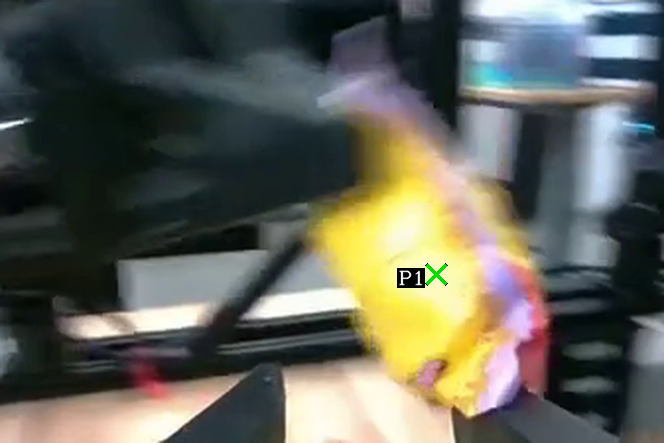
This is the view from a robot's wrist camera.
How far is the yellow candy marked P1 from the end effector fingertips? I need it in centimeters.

2.3 centimetres

